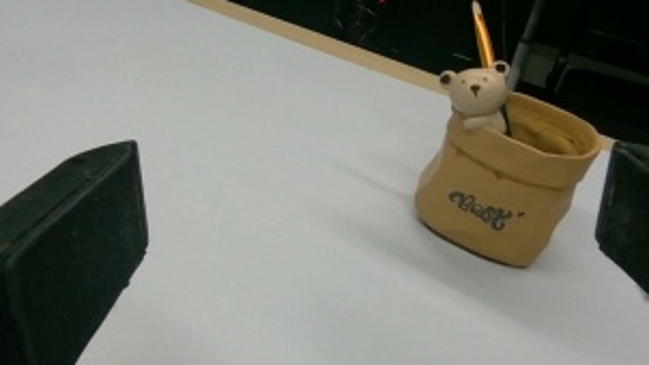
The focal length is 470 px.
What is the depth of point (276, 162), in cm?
32.2
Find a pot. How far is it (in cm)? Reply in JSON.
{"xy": [506, 190], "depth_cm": 23.9}
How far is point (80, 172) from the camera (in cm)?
7.3
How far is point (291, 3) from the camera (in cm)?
168.0
